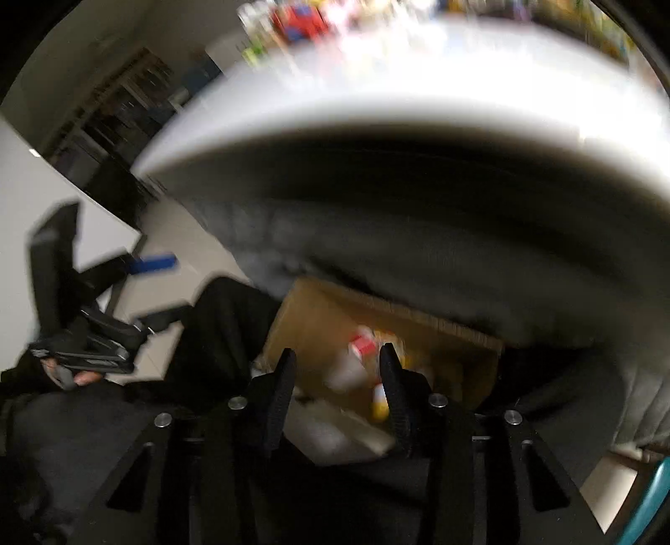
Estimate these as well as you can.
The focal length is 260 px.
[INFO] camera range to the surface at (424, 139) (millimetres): 80
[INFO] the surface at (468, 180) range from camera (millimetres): 89
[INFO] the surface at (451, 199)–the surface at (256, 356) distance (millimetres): 424
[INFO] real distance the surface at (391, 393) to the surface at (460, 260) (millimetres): 112
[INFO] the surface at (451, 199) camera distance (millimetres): 108
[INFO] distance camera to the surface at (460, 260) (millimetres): 165
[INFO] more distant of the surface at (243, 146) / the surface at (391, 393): surface at (243, 146)
